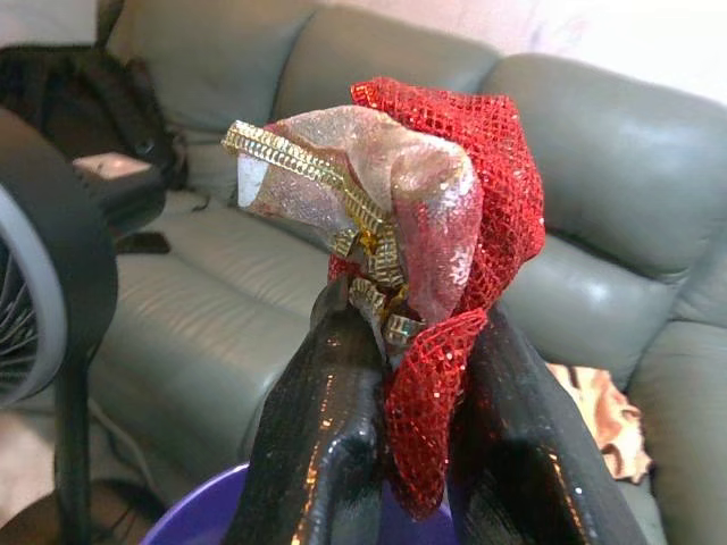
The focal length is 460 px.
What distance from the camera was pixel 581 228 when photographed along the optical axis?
2.990 ft

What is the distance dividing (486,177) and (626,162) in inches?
36.88

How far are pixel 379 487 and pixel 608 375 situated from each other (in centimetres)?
90.2

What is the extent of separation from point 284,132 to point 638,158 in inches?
37.60

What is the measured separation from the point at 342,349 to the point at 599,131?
0.963m

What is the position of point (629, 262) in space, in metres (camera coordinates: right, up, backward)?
(0.519, 0.009, -0.891)

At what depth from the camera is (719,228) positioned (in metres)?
0.853

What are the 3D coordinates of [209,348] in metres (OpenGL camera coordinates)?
(-0.238, -0.126, -0.718)

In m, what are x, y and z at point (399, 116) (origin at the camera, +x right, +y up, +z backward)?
(0.006, 0.024, -0.072)

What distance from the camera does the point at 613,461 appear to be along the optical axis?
26.23 inches

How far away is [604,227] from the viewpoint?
34.85 inches

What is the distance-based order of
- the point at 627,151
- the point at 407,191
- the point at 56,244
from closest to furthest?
the point at 407,191, the point at 56,244, the point at 627,151

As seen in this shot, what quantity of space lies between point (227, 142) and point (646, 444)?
87.5 cm

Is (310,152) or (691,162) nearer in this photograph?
(310,152)

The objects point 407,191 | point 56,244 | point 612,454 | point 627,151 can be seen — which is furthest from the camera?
point 627,151

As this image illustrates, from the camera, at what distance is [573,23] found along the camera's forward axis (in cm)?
105.2

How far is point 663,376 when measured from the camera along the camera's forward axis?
2.644ft

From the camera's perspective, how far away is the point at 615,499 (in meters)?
0.054

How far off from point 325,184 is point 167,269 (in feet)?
2.851

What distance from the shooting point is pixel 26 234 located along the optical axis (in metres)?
0.308

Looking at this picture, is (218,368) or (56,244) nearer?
(56,244)

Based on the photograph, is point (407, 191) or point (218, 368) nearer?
point (407, 191)

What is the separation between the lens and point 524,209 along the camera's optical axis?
0.218ft
